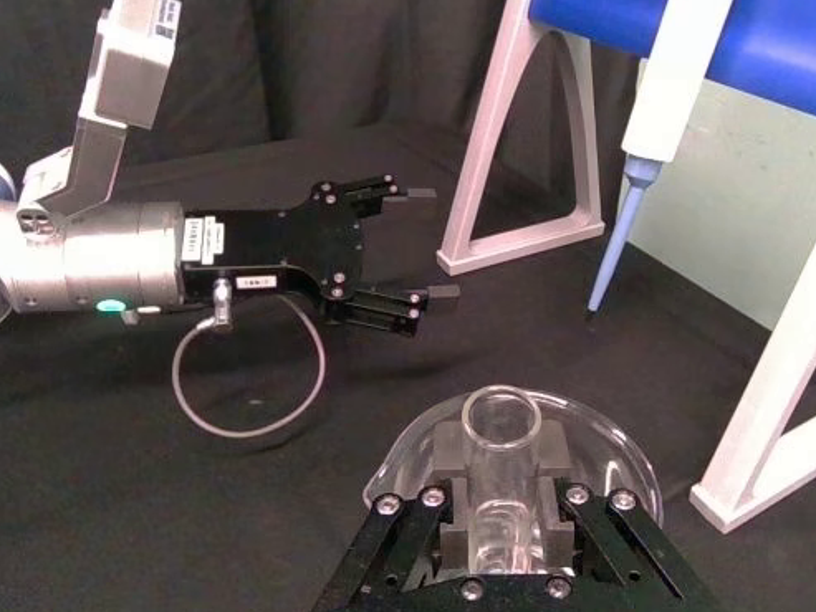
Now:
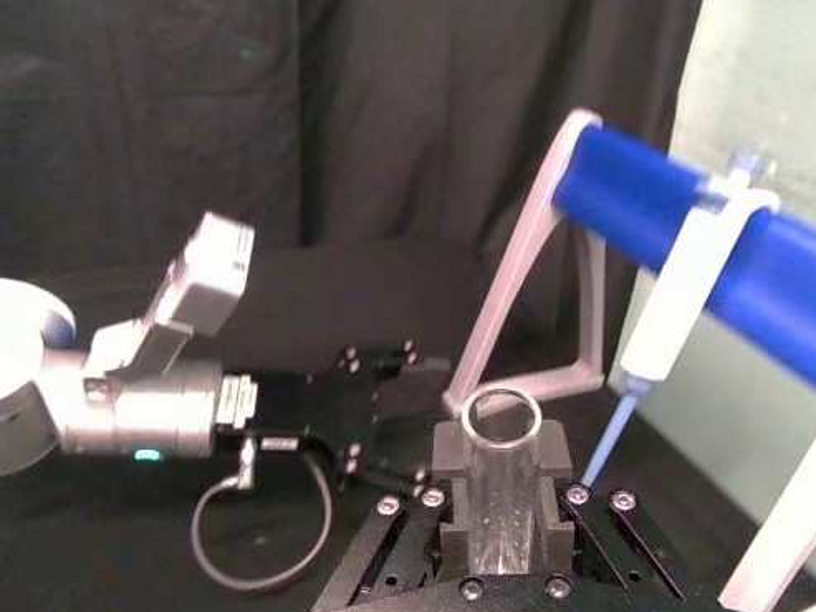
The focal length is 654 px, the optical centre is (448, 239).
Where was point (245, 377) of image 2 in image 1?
[210, 218]
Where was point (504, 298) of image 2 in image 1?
[488, 133]
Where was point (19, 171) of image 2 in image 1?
out of view
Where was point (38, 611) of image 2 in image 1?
[22, 488]
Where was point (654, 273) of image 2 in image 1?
[646, 55]
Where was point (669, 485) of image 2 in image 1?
[682, 312]
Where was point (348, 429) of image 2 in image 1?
[329, 257]
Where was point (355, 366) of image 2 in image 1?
[331, 199]
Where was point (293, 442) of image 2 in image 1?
[271, 280]
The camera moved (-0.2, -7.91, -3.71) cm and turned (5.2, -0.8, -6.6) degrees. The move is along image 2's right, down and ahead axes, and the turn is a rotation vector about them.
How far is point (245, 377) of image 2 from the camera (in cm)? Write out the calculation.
In image 1: (210, 218)
Lens distortion: small
Without the rotation = (210, 218) rotated by (-5.2, 0.8, 6.6) degrees = (221, 251)
Shift in y = 251 - 377 = -126 px
Pixels from centre = 251 - 239 = 12 px
Depth = (focal length * move down - pixels from centre * move ahead) / shift = (654 * (-7.91) - 12 * (-3.71)) / (-126) = (-5173.14 - (-44.52)) / (-126) = -5128.62 / (-126) = 40.7 cm
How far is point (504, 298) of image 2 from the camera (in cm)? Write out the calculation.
In image 1: (488, 133)
Lens distortion: small
Without the rotation = (488, 133) rotated by (-5.2, 0.8, 6.6) degrees = (505, 199)
Shift in y = 199 - 298 = -99 px
Pixels from centre = 199 - 239 = -40 px
Depth = (focal length * move down - pixels from centre * move ahead) / shift = (654 * (-7.91) - (-40) * (-3.71)) / (-99) = (-5173.14 - 148.4) / (-99) = -5321.54 / (-99) = 53.8 cm
